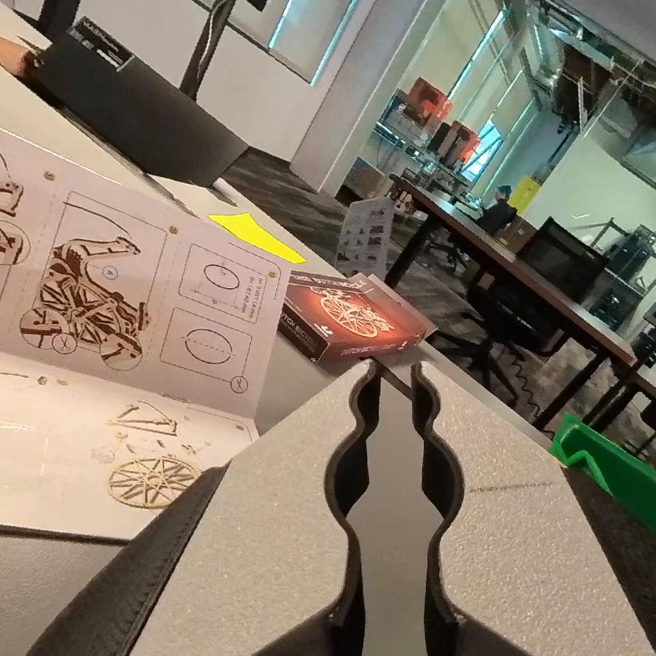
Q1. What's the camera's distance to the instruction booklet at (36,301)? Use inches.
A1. It's 9.4 inches away.

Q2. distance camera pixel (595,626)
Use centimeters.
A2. The camera is 5.9 centimeters from pixel (595,626).

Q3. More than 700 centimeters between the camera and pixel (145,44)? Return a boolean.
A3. false

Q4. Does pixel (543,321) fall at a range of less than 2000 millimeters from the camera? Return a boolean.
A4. false

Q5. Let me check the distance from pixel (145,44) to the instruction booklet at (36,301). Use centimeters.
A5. 422.8 centimeters

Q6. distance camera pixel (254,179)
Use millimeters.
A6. It's roughly 4457 millimeters from the lens.

